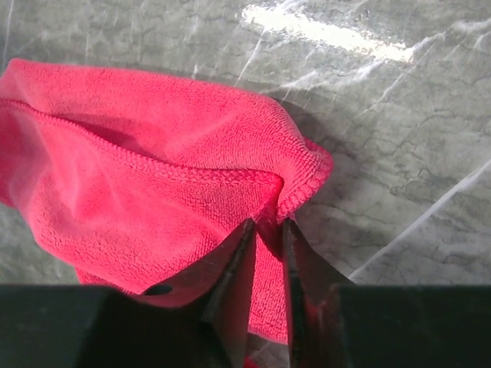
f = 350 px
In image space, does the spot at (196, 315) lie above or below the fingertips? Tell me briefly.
In the picture, the spot at (196, 315) is below the fingertips.
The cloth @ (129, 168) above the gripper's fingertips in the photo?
Yes.
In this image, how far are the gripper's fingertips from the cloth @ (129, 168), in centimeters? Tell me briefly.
Straight-line range from the fingertips to the cloth: 7.9 cm.
